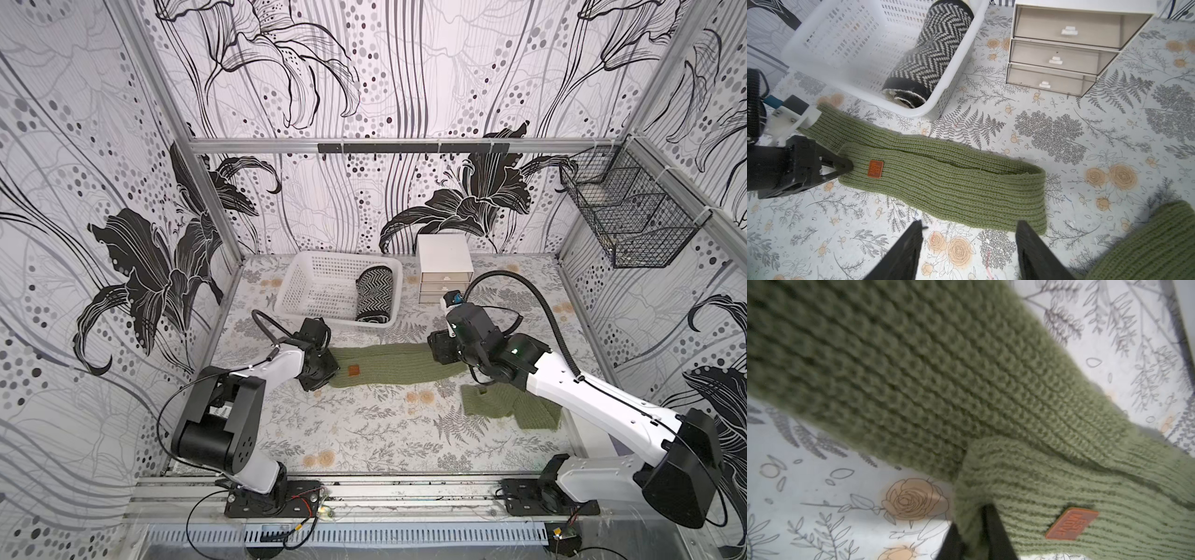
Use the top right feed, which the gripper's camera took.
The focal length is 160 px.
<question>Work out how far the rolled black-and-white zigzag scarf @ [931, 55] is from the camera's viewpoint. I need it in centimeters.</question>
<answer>25 cm or so.</answer>
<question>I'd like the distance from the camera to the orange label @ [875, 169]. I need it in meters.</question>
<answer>The camera is 0.32 m from the orange label @ [875, 169].</answer>
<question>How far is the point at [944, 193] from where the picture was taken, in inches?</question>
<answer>I'd say 11 in.</answer>
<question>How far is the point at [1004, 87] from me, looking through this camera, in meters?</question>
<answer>It's roughly 0.34 m from the lens.</answer>
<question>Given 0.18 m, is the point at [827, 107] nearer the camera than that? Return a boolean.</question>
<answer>false</answer>
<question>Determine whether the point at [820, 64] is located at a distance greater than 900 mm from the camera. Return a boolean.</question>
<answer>false</answer>
